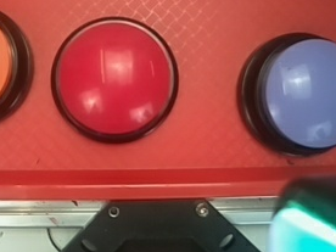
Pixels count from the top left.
Edge to edge, the red button at (113, 78) spans 0.081 meters.
The camera is separated from the red button at (113, 78) by 0.256 meters.
